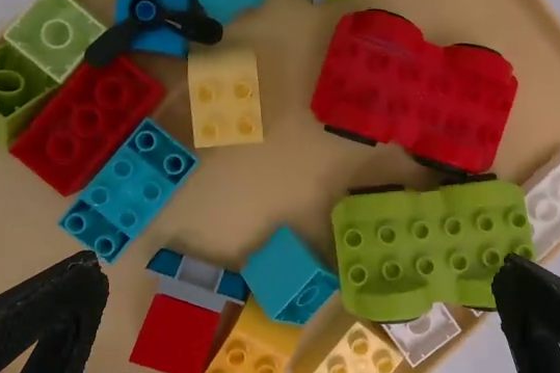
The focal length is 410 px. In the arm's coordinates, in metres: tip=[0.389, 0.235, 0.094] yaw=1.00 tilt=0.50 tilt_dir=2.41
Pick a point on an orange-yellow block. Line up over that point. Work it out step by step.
Orange-yellow block: pixel (258, 341)
Spot straight below the gripper: (278, 201)
Error right in the picture ≈ -0.010 m
Error up in the picture ≈ -0.064 m
Picture right, in the arm's axes = (cos(yaw), sin(yaw)) = (cos(1.00), sin(1.00)) = (0.540, 0.841)
Picture up, in the arm's axes = (-sin(yaw), cos(yaw)) = (-0.841, 0.540)
Move = error right × picture right + error up × picture up = -0.010 × (0.540, 0.841) + (-0.064) × (-0.841, 0.540) = (0.048, -0.043) m
Goal = tip + move = (0.389, 0.235) + (0.048, -0.043) = (0.437, 0.192) m
Distance to move = √(0.048² + (-0.043)²) = 0.064 m
Lined up before moving (within 0.02 m)? 0.064 ≥ 0.02, so no
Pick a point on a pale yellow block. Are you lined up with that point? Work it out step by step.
Pale yellow block: pixel (227, 98)
Spot straight below the gripper: (278, 201)
Error right in the picture ≈ -0.025 m
Error up in the picture ≈ 0.052 m
Picture right, in the arm's axes = (cos(yaw), sin(yaw)) = (cos(1.00), sin(1.00)) = (0.540, 0.841)
Picture up, in the arm's axes = (-sin(yaw), cos(yaw)) = (-0.841, 0.540)
Move = error right × picture right + error up × picture up = -0.025 × (0.540, 0.841) + 0.052 × (-0.841, 0.540) = (-0.057, 0.007) m
Goal = tip + move = (0.389, 0.235) + (-0.057, 0.007) = (0.332, 0.242) m
Distance to move = √((-0.057)² + 0.007²) = 0.057 m
Lined up (within 0.02 m)? 0.057 ≥ 0.02, so no
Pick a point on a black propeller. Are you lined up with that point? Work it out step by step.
Black propeller: pixel (148, 21)
Spot straight below the gripper: (278, 201)
Error right in the picture ≈ -0.059 m
Error up in the picture ≈ 0.085 m
Picture right, in the arm's axes = (cos(yaw), sin(yaw)) = (cos(1.00), sin(1.00)) = (0.540, 0.841)
Picture up, in the arm's axes = (-sin(yaw), cos(yaw)) = (-0.841, 0.540)
Move = error right × picture right + error up × picture up = -0.059 × (0.540, 0.841) + 0.085 × (-0.841, 0.540) = (-0.103, -0.004) m
Goal = tip + move = (0.389, 0.235) + (-0.103, -0.004) = (0.286, 0.231) m
Distance to move = √((-0.103)² + (-0.004)²) = 0.103 m
Lined up (within 0.02 m)? 0.103 ≥ 0.02, so no
